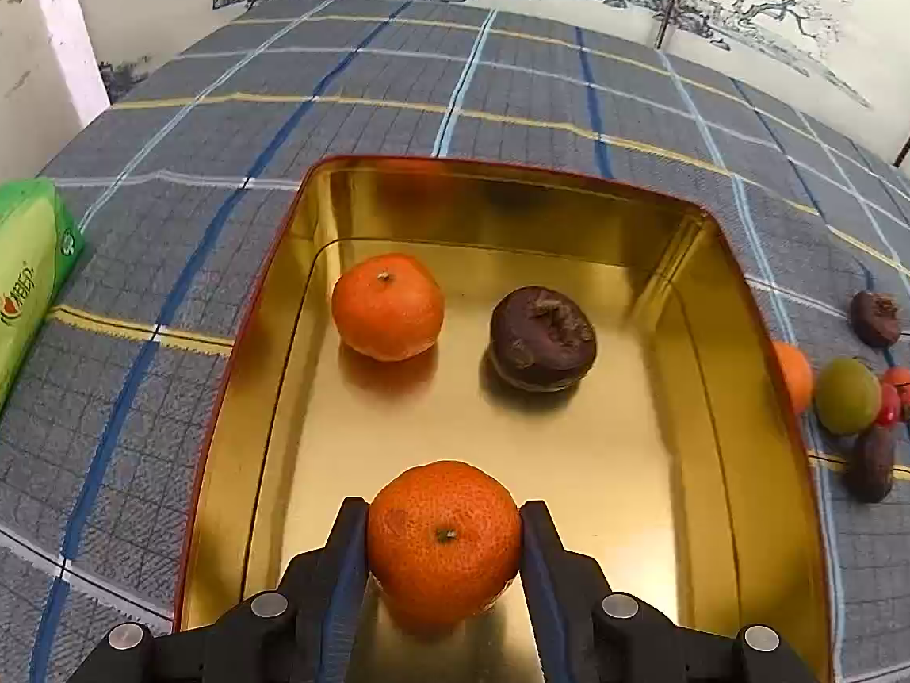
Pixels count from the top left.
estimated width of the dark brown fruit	4 centimeters
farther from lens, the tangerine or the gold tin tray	the gold tin tray
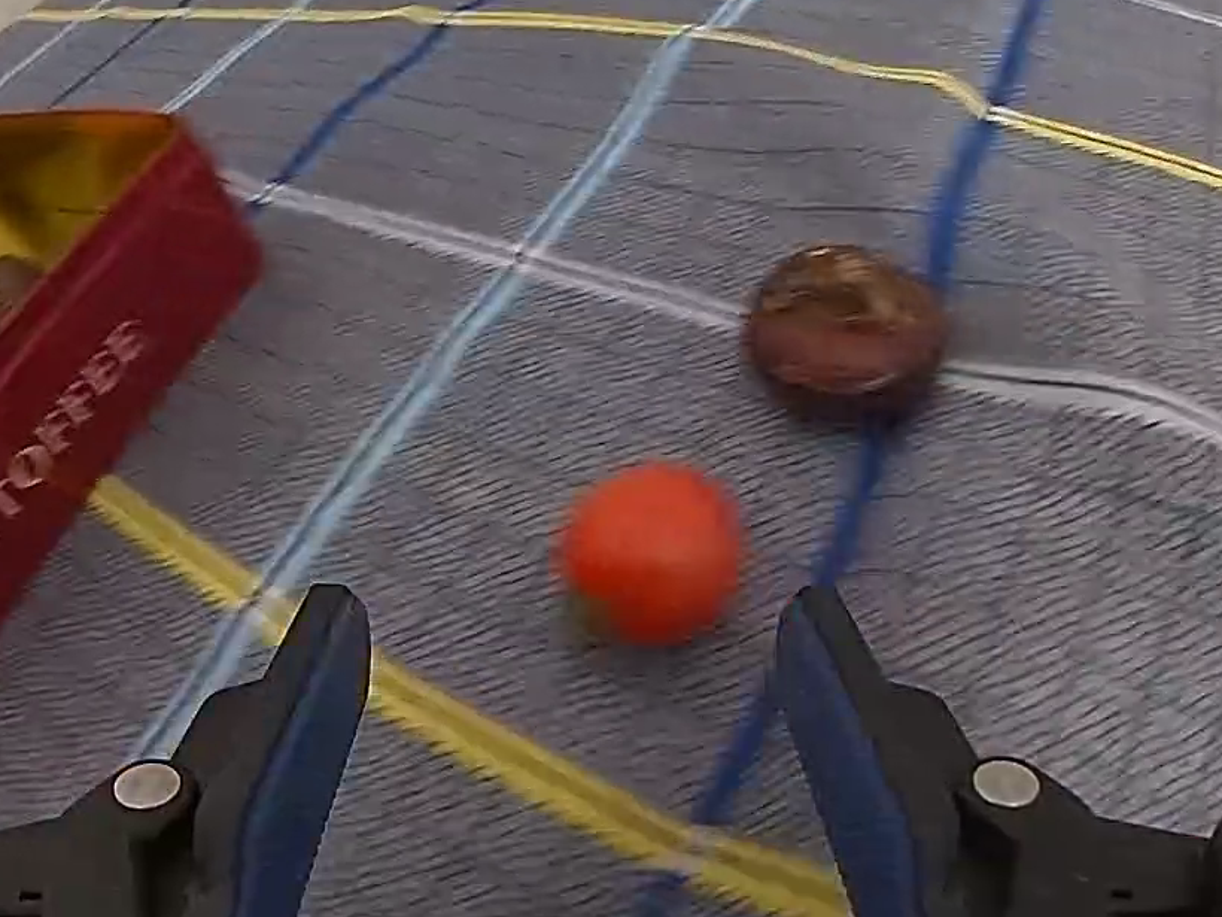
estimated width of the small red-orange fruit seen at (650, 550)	3 centimeters
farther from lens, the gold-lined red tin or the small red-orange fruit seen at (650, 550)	the gold-lined red tin
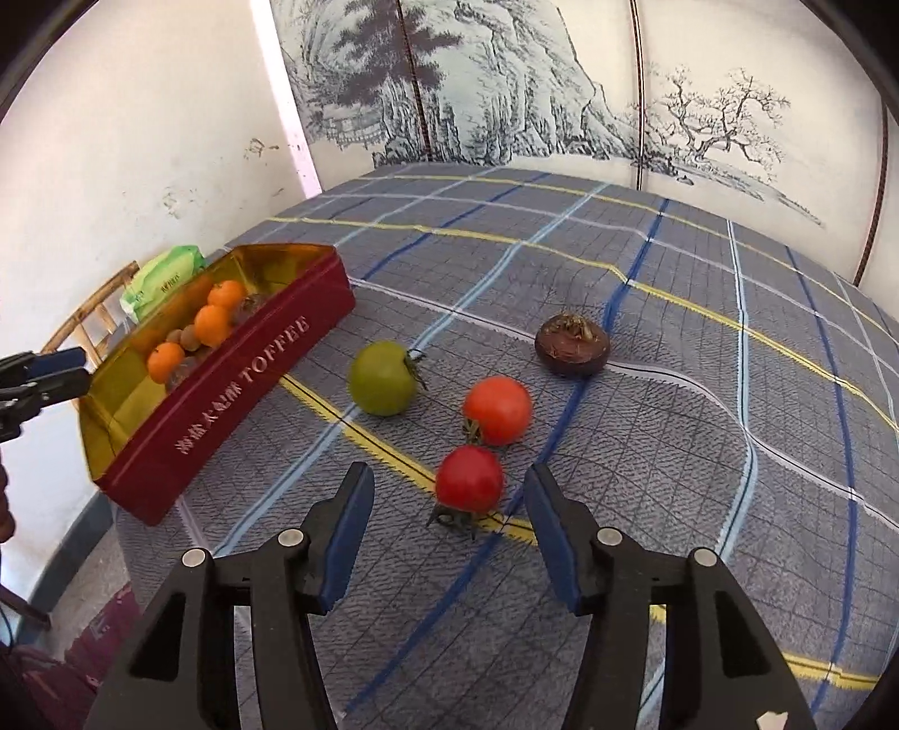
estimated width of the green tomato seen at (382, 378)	4 centimeters
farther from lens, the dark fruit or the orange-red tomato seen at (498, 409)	the dark fruit
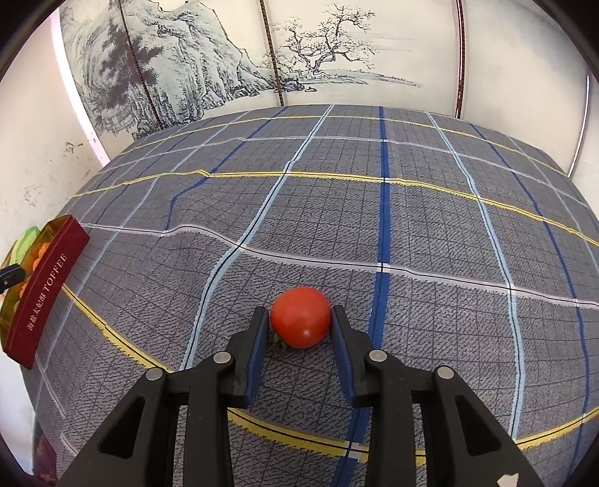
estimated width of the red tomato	3 centimeters
